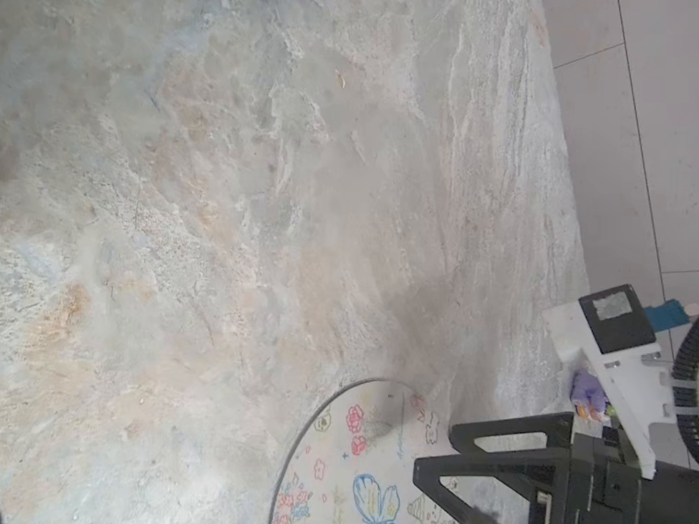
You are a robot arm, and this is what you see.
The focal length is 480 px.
Would point x=528, y=328 be farther from the viewpoint than point x=138, y=162?
yes

Would point x=478, y=516 be farther from the viewpoint than point x=382, y=229?
no

Would point x=23, y=100 be farther from the viewpoint than point x=638, y=333?
no

camera to point x=581, y=216 distance pls
I need it in cm.
64.8 cm

How far do you reckon point x=478, y=516 is from point x=638, y=333, in cm?
25.5 cm

